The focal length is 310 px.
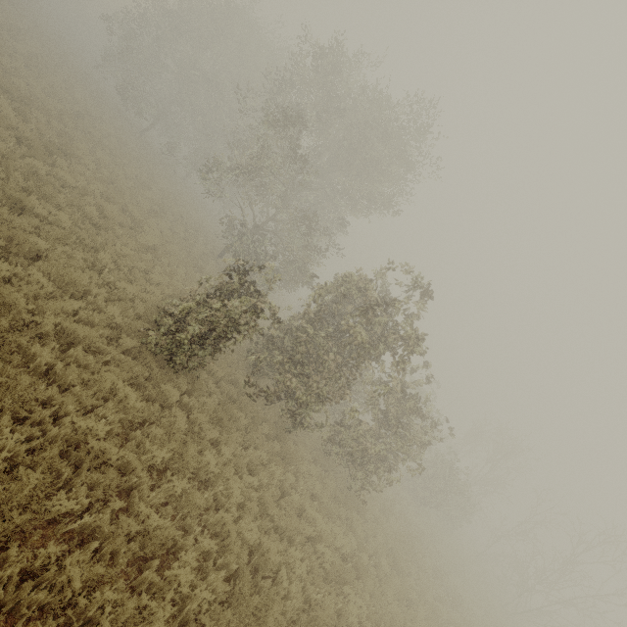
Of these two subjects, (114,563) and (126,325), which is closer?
(114,563)

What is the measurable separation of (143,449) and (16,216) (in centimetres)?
651

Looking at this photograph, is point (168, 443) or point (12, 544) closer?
point (12, 544)

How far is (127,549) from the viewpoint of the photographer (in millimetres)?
4887

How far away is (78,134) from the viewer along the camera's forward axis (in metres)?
16.2

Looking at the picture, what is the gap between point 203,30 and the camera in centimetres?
2836

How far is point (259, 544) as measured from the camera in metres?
7.60

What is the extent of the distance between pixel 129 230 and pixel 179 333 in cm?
774

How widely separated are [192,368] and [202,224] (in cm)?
2118

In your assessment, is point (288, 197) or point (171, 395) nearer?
point (171, 395)

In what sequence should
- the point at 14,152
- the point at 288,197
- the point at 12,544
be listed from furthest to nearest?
the point at 288,197, the point at 14,152, the point at 12,544

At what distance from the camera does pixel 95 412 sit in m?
5.80

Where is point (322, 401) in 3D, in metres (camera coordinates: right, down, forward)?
(0.31, 2.93, 10.48)

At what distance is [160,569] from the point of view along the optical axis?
529 centimetres

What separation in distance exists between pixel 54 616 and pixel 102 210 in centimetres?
1290

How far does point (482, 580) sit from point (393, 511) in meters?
14.9

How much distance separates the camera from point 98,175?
1480 centimetres

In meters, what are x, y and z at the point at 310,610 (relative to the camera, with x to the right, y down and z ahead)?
(-0.08, 6.90, 7.27)

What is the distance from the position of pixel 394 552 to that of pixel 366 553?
14.0 feet

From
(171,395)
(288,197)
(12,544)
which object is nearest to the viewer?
(12,544)

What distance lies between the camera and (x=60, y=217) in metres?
9.09

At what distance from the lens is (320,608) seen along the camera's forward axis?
7.54m

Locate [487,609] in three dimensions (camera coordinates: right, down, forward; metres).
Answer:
(10.51, 17.92, 18.95)
